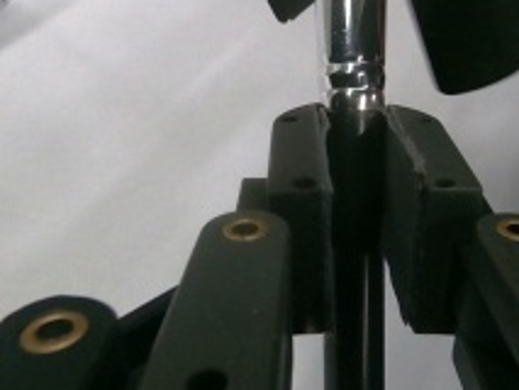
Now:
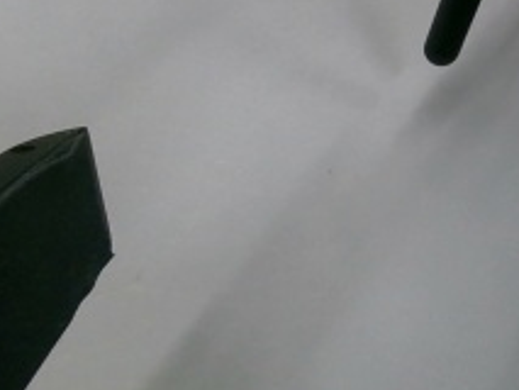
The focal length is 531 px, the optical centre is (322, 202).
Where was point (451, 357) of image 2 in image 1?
out of view
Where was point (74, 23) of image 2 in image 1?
out of view
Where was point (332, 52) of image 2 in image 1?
[202, 203]
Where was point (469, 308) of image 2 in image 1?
out of view
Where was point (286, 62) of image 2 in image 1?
[153, 217]
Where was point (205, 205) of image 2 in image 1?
hidden
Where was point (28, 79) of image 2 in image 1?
out of view
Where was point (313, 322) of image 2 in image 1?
out of view
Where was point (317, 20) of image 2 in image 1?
[187, 170]
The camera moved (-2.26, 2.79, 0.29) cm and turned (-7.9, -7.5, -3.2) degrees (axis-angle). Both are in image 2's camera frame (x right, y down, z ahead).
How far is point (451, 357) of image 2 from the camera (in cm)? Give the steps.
In image 1: out of view, so can't triangulate
Depth ≈ 16.1 cm
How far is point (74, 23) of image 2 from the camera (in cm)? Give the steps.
In image 1: out of view, so can't triangulate
Depth ≈ 19.0 cm
